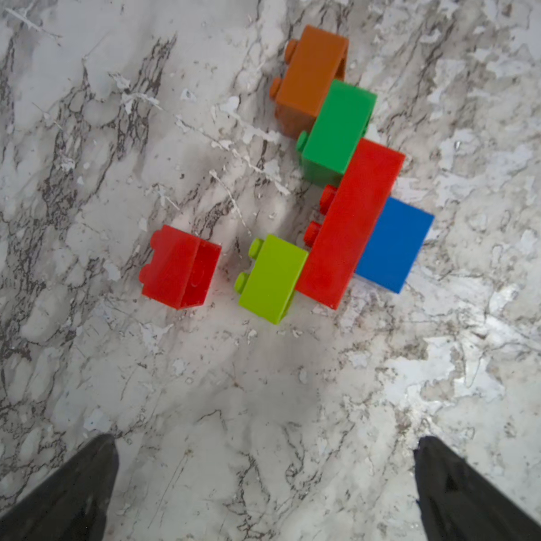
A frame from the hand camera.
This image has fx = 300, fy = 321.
Q: sideways and vertical correction to aim the gripper at the green brick near (265,288)?
A: Right by 1 millimeter, up by 26 millimeters.
Q: sideways and vertical correction to aim the gripper at the blue brick near (404,224)?
A: Right by 56 millimeters, up by 51 millimeters.
Q: sideways and vertical correction to aim the gripper at the orange brick near (317,55)?
A: Right by 22 millimeters, up by 108 millimeters.
Q: Give me the range from the camera to the orange brick near (317,55).
A: 124 millimeters.
